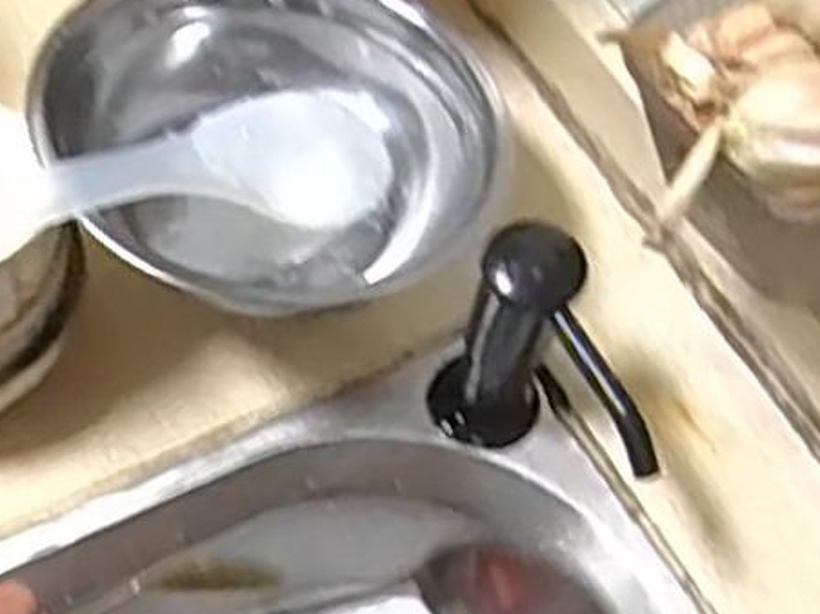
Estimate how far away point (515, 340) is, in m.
0.477
